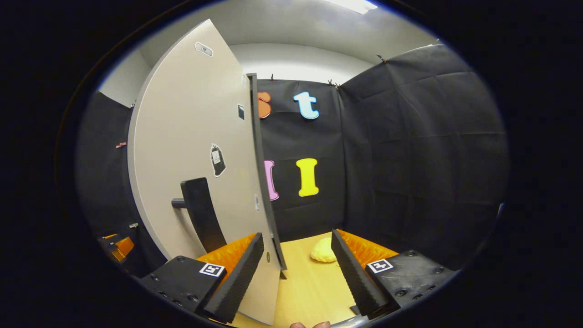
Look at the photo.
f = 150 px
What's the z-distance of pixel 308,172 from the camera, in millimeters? 966 millimeters
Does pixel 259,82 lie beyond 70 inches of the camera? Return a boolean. false
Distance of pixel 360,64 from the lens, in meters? 1.154 meters
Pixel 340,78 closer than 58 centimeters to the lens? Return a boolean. false
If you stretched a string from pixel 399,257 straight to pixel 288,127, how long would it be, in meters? 0.934 meters
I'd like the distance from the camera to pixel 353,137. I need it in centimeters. 94.1 centimeters
